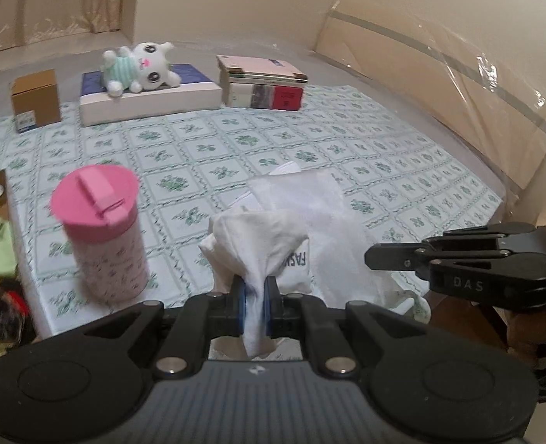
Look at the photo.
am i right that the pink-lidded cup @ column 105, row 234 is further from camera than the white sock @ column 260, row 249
Yes.
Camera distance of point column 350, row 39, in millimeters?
1539 millimeters.
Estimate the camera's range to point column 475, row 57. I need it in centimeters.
97.4 centimeters.
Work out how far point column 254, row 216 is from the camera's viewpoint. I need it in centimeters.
15.2 centimeters.
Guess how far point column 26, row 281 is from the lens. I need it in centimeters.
22.1 centimeters.
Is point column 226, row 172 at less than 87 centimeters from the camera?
Yes.
